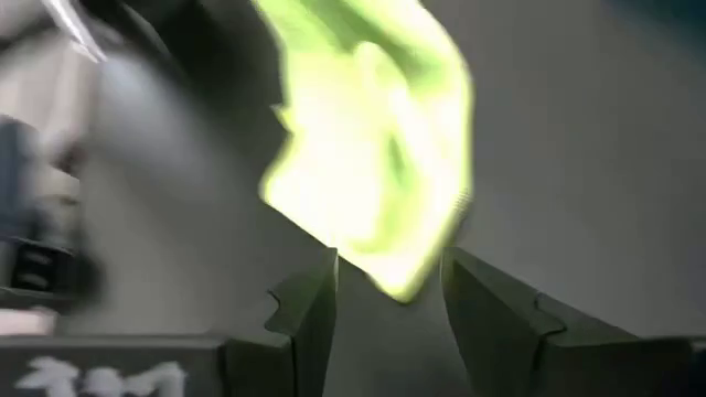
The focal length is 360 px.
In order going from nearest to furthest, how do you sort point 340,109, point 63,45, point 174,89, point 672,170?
point 672,170 → point 340,109 → point 174,89 → point 63,45

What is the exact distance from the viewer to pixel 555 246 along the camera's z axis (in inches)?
7.03

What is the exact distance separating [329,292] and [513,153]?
0.16 metres

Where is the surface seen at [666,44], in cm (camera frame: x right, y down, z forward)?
(17.9, -9.0, 20.3)

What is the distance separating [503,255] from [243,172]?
0.605 feet

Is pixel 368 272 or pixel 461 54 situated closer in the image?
pixel 368 272

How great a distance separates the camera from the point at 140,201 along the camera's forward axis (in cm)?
28.4

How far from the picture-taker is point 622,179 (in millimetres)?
181

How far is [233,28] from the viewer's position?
0.34 meters

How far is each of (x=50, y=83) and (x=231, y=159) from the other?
0.32m

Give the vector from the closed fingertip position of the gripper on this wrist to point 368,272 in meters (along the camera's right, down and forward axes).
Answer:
(-0.003, 0.022, 0.093)

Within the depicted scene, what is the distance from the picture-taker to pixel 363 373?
18.2cm

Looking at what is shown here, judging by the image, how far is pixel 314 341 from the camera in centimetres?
7.3

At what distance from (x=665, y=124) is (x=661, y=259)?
7.5 centimetres

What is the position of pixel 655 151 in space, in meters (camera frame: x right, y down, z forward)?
(0.154, -0.026, 0.181)

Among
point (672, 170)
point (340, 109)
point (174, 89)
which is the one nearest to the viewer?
point (672, 170)

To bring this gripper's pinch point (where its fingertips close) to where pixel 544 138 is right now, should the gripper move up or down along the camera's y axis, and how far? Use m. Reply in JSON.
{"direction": "up", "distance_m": 0.055}

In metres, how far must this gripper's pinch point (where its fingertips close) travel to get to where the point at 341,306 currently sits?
0.10

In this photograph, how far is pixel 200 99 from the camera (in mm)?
314

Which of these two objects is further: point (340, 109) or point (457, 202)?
point (340, 109)

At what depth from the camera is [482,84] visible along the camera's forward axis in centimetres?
23.0

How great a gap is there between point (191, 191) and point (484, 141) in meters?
0.21

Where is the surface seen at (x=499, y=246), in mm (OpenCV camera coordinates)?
(75, 24, 187)

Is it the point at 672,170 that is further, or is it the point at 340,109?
the point at 340,109

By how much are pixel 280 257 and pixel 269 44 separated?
0.653ft

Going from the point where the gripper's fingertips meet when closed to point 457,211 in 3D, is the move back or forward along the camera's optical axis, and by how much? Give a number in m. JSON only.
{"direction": "forward", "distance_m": 0.092}

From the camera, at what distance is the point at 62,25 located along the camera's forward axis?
428 millimetres
